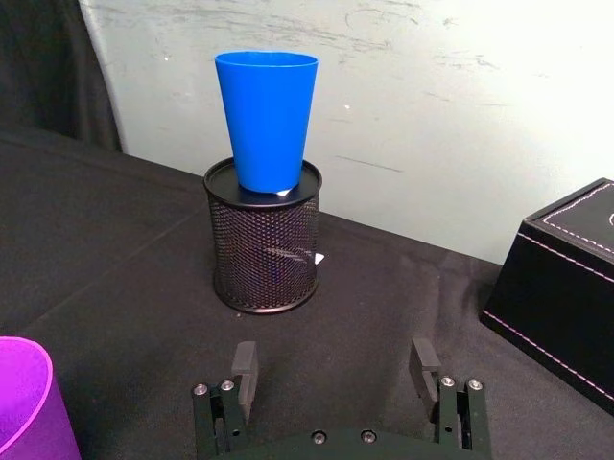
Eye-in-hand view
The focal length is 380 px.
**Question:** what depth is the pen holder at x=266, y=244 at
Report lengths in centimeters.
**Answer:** 25.3 cm

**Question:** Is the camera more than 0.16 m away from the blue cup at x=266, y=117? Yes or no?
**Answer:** Yes

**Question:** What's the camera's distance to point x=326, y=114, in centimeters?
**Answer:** 64.9 cm

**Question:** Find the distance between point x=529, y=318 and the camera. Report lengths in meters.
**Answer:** 0.258 m

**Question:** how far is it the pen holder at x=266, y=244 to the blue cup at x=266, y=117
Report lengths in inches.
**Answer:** 3.3 in

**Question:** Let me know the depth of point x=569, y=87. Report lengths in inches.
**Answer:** 18.5 in

